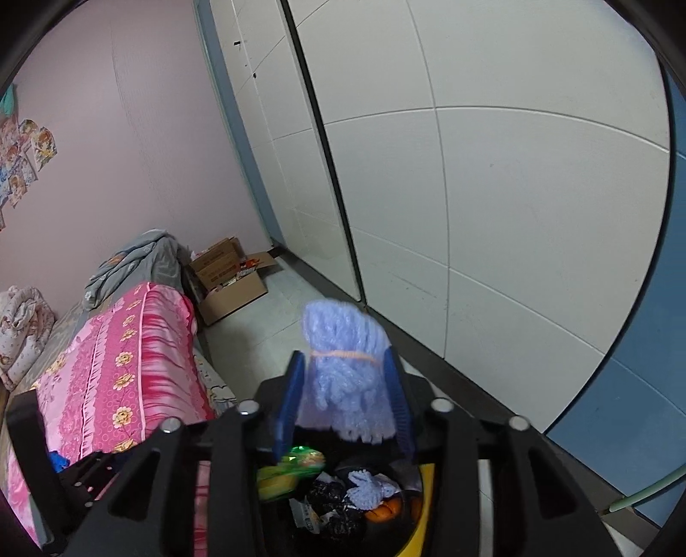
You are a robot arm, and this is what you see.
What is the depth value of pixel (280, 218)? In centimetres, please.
Approximately 133.1 cm.
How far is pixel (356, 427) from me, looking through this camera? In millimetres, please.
It's roughly 105 mm from the lens.
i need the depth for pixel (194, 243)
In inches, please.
Around 61.1 in.
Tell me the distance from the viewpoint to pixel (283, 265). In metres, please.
Maybe 1.790 m.
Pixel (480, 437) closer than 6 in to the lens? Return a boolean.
True
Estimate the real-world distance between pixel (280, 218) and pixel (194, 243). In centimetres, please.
approx 70.6 cm
